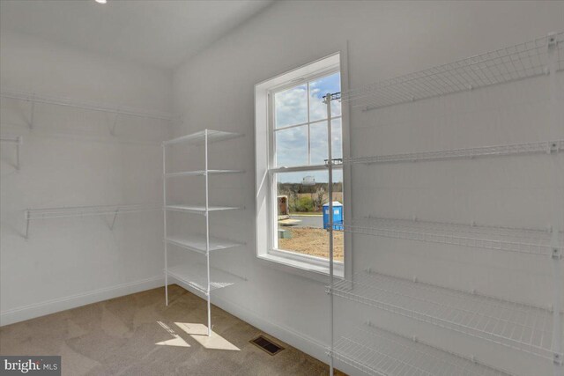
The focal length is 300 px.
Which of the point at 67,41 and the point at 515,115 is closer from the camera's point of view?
the point at 515,115

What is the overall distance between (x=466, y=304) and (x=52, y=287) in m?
3.45

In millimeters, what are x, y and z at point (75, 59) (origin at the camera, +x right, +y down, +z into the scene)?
(-2063, -1285, 3010)

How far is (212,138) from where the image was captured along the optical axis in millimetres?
2832

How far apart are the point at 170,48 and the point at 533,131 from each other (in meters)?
3.05

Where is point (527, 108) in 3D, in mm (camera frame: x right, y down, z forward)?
(1046, -338, 1285)

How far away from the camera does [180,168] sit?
3520mm

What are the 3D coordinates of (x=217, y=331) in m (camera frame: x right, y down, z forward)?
(-0.54, 1.19, 2.50)

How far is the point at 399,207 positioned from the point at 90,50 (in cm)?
333

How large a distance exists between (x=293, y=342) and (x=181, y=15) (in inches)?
107

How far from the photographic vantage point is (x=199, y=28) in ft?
8.71

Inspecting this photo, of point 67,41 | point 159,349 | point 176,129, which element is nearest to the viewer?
point 159,349

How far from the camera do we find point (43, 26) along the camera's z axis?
2617 millimetres

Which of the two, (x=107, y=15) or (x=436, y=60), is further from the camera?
(x=107, y=15)

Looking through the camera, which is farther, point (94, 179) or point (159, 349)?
point (94, 179)

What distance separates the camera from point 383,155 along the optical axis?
5.61 feet

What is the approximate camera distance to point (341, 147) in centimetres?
203

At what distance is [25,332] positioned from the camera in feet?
8.28

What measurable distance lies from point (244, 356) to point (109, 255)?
2.00 meters

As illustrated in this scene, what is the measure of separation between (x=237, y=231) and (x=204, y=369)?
43.3 inches

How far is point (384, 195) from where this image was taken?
1.74m

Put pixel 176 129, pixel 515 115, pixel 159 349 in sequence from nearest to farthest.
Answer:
pixel 515 115
pixel 159 349
pixel 176 129

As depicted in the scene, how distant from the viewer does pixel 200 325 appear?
2.62 metres
